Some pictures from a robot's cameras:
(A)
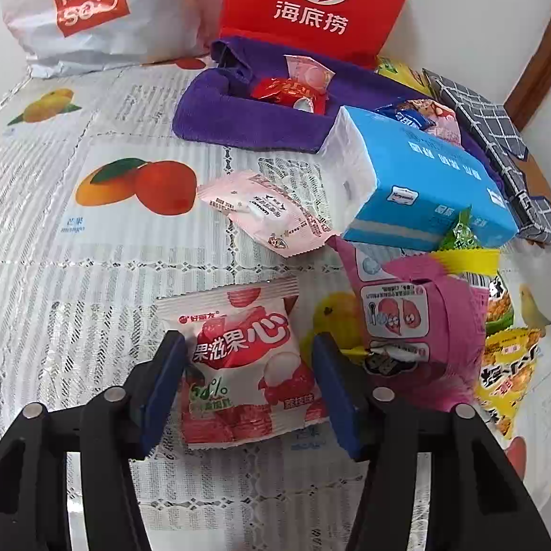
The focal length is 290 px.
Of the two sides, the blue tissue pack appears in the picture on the right.
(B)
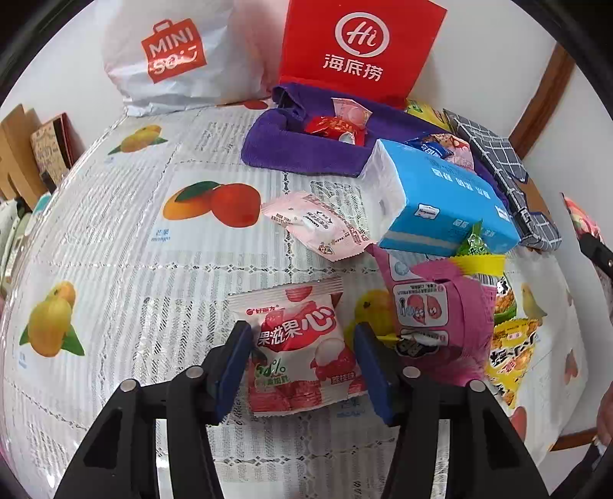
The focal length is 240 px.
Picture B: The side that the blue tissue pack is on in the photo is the right.
